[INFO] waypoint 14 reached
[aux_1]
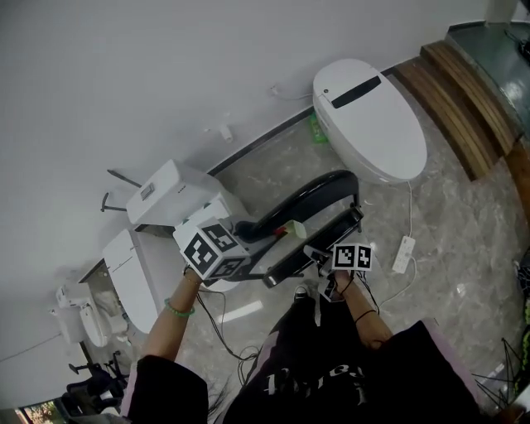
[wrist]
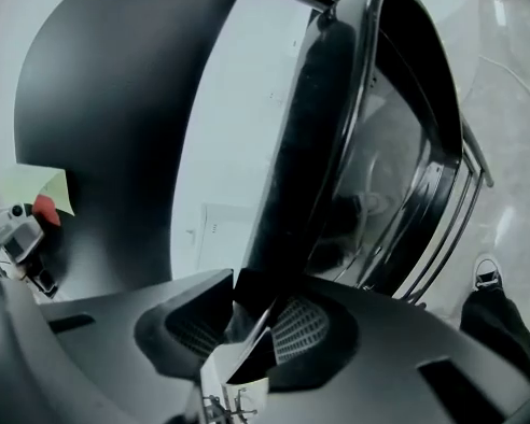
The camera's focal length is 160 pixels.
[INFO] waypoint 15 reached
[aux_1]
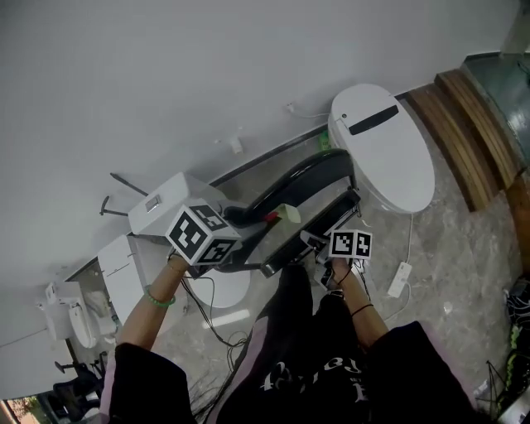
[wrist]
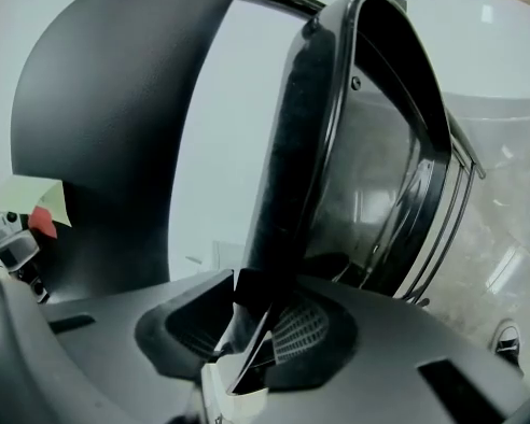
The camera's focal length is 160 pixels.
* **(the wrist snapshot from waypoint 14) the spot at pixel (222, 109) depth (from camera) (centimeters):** 69.0
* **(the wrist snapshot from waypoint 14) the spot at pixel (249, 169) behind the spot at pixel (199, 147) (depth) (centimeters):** 14.1
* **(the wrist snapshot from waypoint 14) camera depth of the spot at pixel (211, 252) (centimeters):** 76.4
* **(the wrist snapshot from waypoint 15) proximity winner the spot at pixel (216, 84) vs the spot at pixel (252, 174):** spot at pixel (216, 84)
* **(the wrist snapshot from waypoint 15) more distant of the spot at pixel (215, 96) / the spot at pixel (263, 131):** spot at pixel (263, 131)
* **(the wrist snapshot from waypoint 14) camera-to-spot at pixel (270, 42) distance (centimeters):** 55.0
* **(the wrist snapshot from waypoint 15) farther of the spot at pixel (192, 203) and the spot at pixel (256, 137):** spot at pixel (192, 203)
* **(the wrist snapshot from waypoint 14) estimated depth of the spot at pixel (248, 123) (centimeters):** 77.7
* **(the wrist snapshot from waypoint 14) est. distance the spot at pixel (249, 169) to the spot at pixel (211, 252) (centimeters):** 49.9
